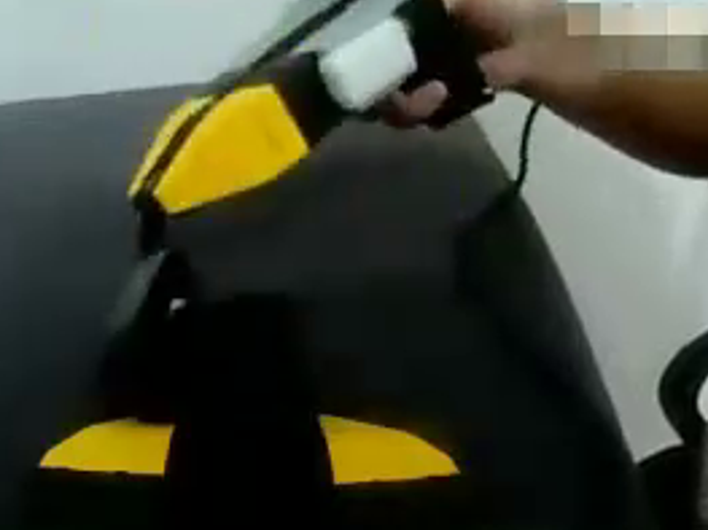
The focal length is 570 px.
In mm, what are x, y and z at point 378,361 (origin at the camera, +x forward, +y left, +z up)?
(168, -8, -29)

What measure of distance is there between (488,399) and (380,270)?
3.23 inches

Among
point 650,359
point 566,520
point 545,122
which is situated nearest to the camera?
point 566,520

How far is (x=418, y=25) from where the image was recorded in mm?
186

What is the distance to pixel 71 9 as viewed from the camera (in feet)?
2.176

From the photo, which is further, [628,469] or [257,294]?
[257,294]

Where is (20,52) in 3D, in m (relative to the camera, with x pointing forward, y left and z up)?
(0.693, 0.489, 0.303)

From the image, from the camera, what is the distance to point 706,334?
1.370 ft

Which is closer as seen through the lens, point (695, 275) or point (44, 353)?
point (44, 353)

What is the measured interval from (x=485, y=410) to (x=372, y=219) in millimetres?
135

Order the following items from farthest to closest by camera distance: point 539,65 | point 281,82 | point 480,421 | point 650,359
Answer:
1. point 650,359
2. point 539,65
3. point 281,82
4. point 480,421

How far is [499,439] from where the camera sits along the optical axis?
0.445 feet

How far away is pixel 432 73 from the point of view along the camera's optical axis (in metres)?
0.244

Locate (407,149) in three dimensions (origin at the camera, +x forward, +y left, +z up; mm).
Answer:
(362, -35, 73)

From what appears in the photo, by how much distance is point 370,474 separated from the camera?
9.3 centimetres

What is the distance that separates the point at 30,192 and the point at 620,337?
2.787 ft

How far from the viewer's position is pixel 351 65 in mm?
172

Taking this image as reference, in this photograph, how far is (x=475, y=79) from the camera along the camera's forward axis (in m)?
0.249

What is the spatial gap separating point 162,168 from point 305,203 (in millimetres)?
117

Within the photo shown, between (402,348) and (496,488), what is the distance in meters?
0.061

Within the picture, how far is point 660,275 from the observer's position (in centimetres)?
80.0

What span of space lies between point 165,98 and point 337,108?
1.637 feet

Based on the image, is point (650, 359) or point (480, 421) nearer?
point (480, 421)
